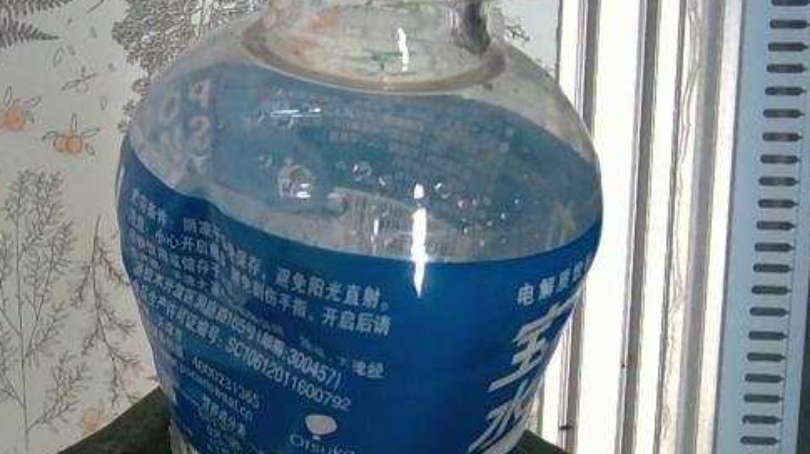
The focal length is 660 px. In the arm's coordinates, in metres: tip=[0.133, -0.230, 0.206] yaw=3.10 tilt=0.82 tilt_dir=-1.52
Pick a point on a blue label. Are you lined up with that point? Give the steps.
Blue label: at (359, 384)
Where the gripper would land if lowered vertically: (323, 394)
Error right in the image ≈ 0.012 m
Error up in the image ≈ 0.016 m
Image right, in the arm's axes = (cos(yaw), sin(yaw)) = (cos(3.10), sin(3.10)) = (-0.999, 0.042)
Image up, in the arm's axes = (-sin(yaw), cos(yaw)) = (-0.042, -0.999)
Move = error right × image right + error up × image up = 0.012 × (-0.999, 0.042) + 0.016 × (-0.042, -0.999) = (-0.013, -0.015) m
Target = tip + move = (0.133, -0.230) + (-0.013, -0.015) = (0.120, -0.245) m
Length of the move = √((-0.013)² + (-0.015)²) = 0.01985 m
Lined up (within 0.02 m)? 0.01985 < 0.02, so yes
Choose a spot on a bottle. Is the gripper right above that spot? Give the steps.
Bottle: at (359, 197)
Where the gripper would land if lowered vertically: (323, 394)
Error right in the image ≈ 0.013 m
Error up in the image ≈ 0.035 m
Image right, in the arm's axes = (cos(yaw), sin(yaw)) = (cos(3.10), sin(3.10)) = (-0.999, 0.042)
Image up, in the arm's axes = (-sin(yaw), cos(yaw)) = (-0.042, -0.999)
Move = error right × image right + error up × image up = 0.013 × (-0.999, 0.042) + 0.035 × (-0.042, -0.999) = (-0.014, -0.034) m
Target = tip + move = (0.133, -0.230) + (-0.014, -0.034) = (0.119, -0.264) m
Length of the move = √((-0.014)² + (-0.034)²) = 0.037 m
Lined up (within 0.02 m)? 0.037 ≥ 0.02, so no
